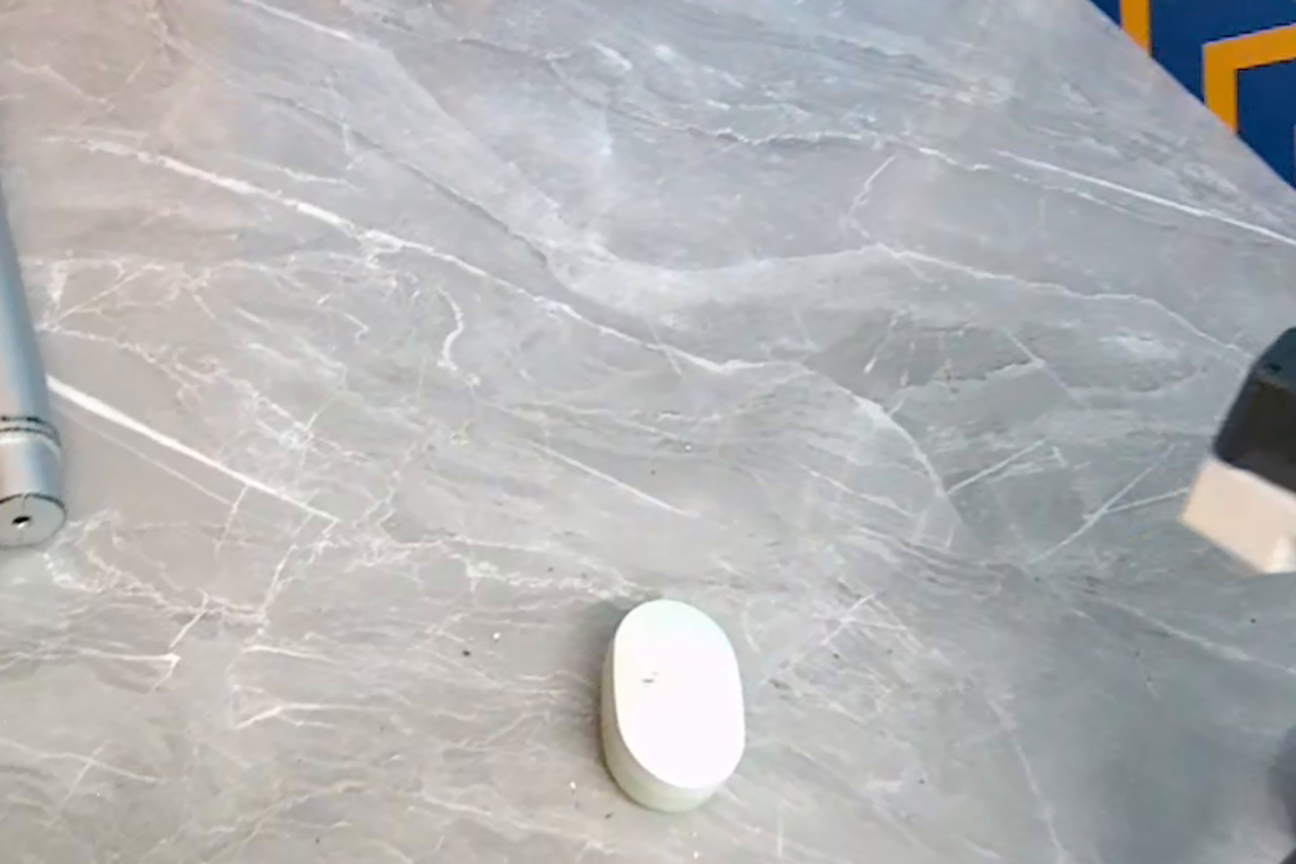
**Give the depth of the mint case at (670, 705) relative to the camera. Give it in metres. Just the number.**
0.332

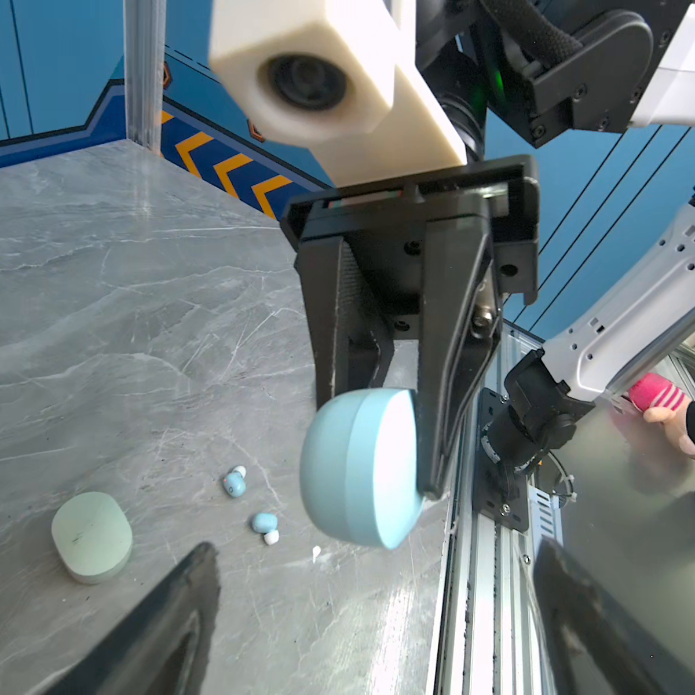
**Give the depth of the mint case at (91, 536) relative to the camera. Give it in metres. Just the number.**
0.273

